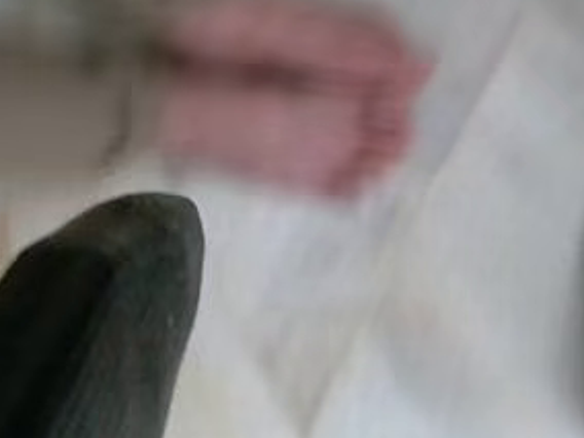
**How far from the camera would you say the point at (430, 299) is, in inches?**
25.5 inches

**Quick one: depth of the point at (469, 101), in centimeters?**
64.3 centimeters

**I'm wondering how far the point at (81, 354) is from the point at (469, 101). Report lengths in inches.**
23.8 inches

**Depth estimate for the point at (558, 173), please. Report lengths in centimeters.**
62.4 centimeters

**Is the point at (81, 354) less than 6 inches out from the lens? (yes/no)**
yes

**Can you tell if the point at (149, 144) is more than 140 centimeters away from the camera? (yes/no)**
no

